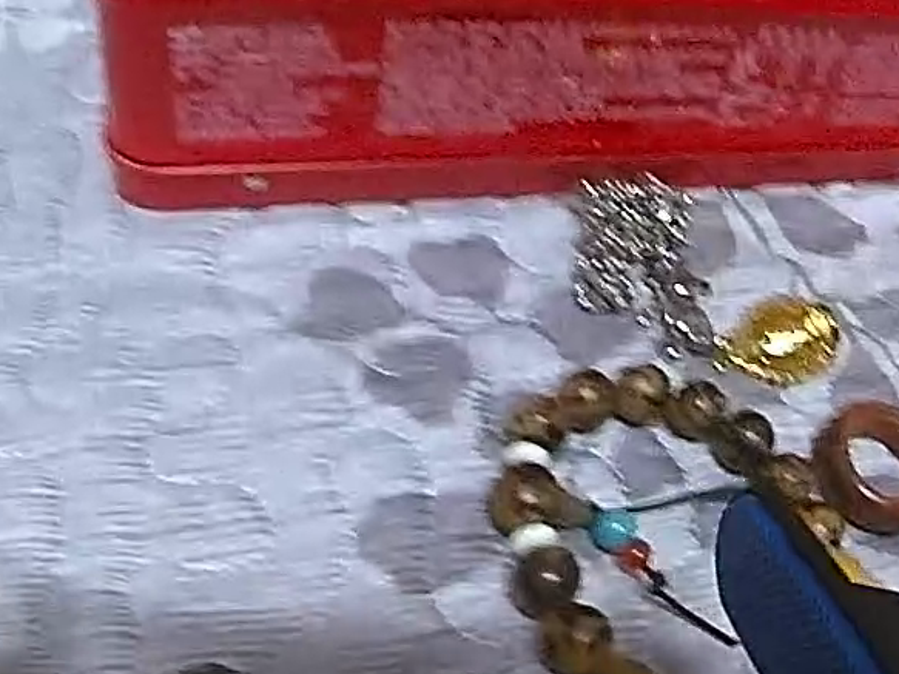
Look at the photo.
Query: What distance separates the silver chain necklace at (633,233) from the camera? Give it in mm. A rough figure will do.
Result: 202 millimeters
